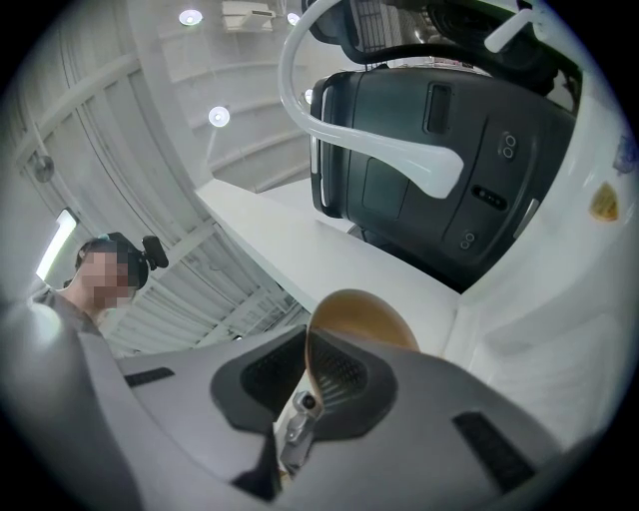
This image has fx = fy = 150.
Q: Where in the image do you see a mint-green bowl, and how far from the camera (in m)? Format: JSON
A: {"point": null, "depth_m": null}
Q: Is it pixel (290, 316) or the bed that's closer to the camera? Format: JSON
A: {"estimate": null}
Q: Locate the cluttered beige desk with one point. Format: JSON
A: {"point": null}
